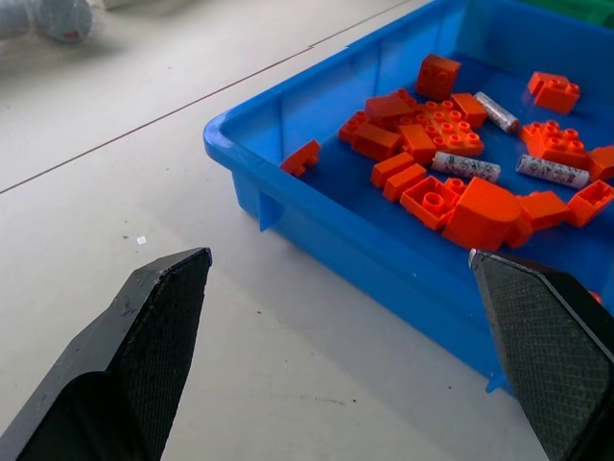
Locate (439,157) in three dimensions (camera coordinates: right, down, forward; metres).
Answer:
(0.093, -0.052, 0.262)

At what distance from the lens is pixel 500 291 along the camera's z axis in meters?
0.09

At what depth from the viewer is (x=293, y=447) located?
15.7 cm

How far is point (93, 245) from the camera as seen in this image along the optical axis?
216mm

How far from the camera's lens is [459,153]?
280 mm

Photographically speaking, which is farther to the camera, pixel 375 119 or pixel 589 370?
pixel 375 119

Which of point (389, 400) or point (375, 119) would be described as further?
point (375, 119)

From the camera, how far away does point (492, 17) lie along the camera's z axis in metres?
0.37

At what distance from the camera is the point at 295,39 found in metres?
0.40

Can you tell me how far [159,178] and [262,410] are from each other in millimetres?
165

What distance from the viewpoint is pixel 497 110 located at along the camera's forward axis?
309 millimetres

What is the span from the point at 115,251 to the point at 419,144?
0.21m

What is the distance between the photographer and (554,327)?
6.7 cm

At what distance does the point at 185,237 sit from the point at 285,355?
9.3 centimetres

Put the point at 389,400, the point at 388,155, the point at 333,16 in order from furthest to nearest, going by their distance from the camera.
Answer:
the point at 333,16
the point at 388,155
the point at 389,400

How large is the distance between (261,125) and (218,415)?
15.5cm

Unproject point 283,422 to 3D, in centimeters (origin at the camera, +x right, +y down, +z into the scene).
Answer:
(-1.0, 8.3, 16.3)

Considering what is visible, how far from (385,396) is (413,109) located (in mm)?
226

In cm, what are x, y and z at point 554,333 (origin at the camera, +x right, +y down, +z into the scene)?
(4.4, 1.8, 6.7)

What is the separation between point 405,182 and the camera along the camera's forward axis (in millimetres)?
240

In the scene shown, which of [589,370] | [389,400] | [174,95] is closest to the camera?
[589,370]

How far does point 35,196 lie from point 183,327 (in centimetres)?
21.3
